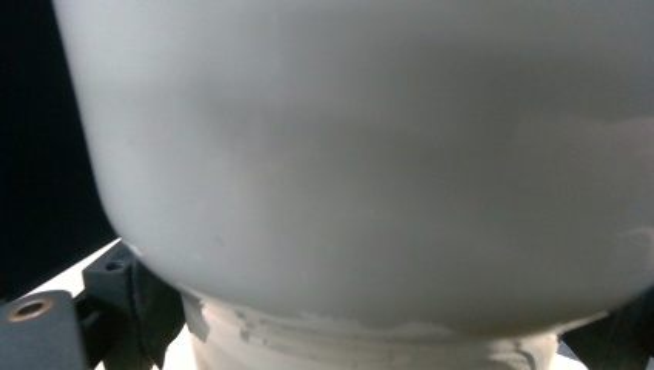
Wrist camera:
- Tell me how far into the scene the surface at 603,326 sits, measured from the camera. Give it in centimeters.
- Around 6.8 centimeters.
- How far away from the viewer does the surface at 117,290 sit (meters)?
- It's about 0.065 meters away.
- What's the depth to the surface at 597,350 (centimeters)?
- It's roughly 6.7 centimeters from the lens.
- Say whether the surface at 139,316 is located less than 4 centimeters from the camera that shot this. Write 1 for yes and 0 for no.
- 0
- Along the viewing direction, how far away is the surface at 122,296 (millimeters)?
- Approximately 65 millimeters.
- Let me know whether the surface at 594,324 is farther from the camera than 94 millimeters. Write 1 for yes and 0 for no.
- 0
